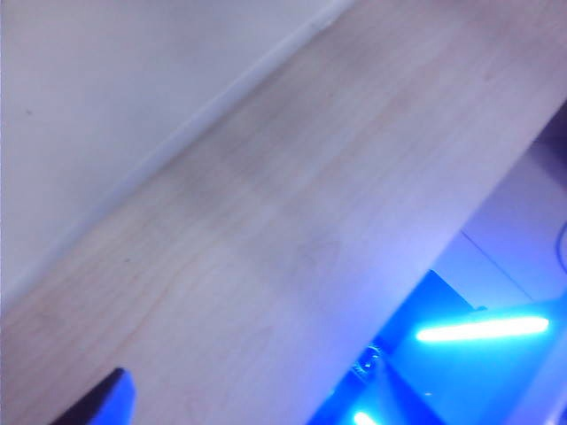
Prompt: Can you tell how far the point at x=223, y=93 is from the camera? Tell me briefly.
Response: The point at x=223, y=93 appears at a camera distance of 20.2 cm.

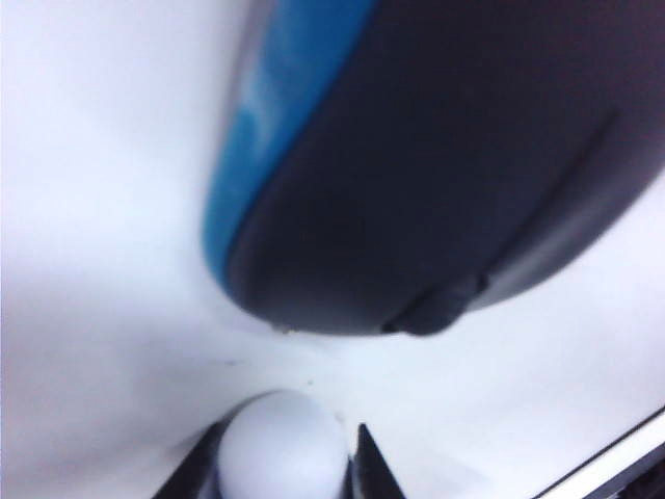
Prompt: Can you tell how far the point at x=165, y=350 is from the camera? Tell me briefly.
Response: The point at x=165, y=350 appears at a camera distance of 8.8 cm.

